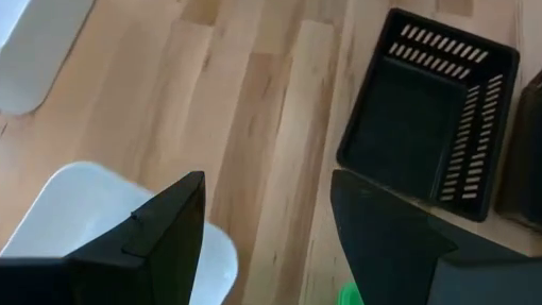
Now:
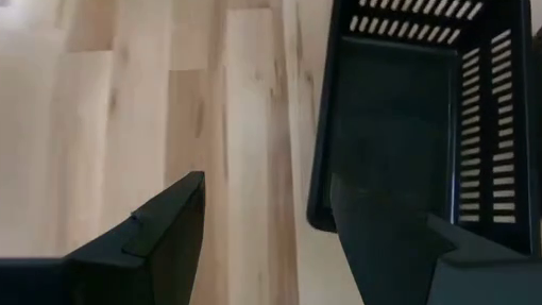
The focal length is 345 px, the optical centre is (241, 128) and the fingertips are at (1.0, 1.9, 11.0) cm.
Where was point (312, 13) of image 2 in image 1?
[364, 35]
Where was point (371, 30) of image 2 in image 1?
[405, 55]
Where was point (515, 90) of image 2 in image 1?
[496, 115]
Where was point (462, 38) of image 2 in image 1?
[471, 76]
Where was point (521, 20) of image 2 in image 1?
[511, 69]
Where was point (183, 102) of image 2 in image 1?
[256, 74]
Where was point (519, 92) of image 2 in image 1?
[497, 119]
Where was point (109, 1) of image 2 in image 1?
out of view
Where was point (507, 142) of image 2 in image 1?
[481, 155]
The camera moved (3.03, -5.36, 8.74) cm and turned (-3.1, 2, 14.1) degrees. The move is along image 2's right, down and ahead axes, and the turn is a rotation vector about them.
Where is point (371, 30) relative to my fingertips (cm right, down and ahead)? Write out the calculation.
In image 1: (405, 55)
Lens distortion: small
With the camera's turn undone = (405, 55) rotated by (3.1, -2, -14.1) degrees = (368, 0)
Parallax in y = 0 - 30 = -30 px
Pixels from centre = 0 - 128 = -128 px
Depth = (focal length * move down - pixels from centre * move ahead) / parallax = (345 * (-5.36) - (-128) * 8.74) / (-30) = (-1849.2 - (-1118.72)) / (-30) = -730.48 / (-30) = 24.3 cm
Right of the camera = (x - centre x) * depth / focal length = (371 - 241) * 24.3 / 345 = 9.2 cm
Down from the camera = (y - centre y) * depth / focal length = (30 - 128) * 24.3 / 345 = -6.9 cm
From the fingertips = (right, down, depth) - fingertips = (9.2, -6.9, 24.3) - (1.0, 1.9, 11.0) = (8.2, -8.8, 13.3) cm
If I closed now, would that point be between the fingertips? no
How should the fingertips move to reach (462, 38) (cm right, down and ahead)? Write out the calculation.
In image 1: (471, 76)
Lens distortion: small
With the camera's turn undone = (471, 76) rotated by (3.1, -2, -14.1) degrees = (436, 5)
Parallax in y = 5 - 38 = -33 px
Pixels from centre = 5 - 128 = -123 px
Depth = (focal length * move down - pixels from centre * move ahead) / parallax = (345 * (-5.36) - (-123) * 8.74) / (-33) = (-1849.2 - (-1075.02)) / (-33) = -774.18 / (-33) = 23.5 cm
Right of the camera ~ 15.2 cm
Down from the camera ~ -6.2 cm
From the fingertips = (right, down, depth) - fingertips = (15.2, -6.2, 23.5) - (1.0, 1.9, 11.0) = (14.2, -8.1, 12.5) cm
If I closed now, would that point be between the fingertips? no
